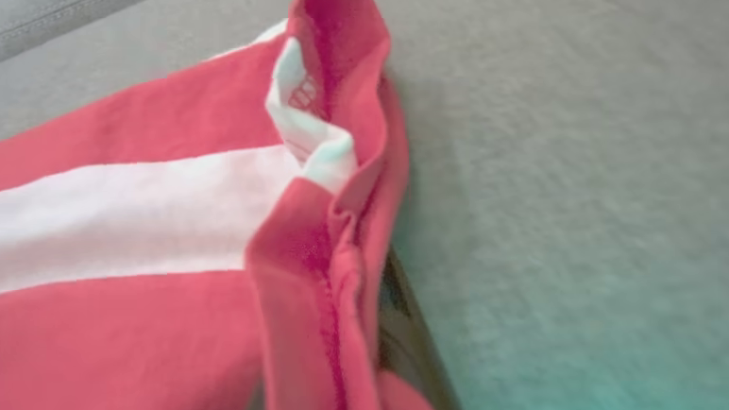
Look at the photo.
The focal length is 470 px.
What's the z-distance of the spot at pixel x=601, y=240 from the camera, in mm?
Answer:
93 millimeters
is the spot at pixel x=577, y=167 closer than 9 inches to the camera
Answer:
yes
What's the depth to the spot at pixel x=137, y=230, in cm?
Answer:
11 centimeters
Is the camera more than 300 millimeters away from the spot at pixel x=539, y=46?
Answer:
no
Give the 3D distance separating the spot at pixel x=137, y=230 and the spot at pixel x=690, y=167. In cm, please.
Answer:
13 centimeters
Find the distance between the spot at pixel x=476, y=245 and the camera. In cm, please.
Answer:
10 centimeters
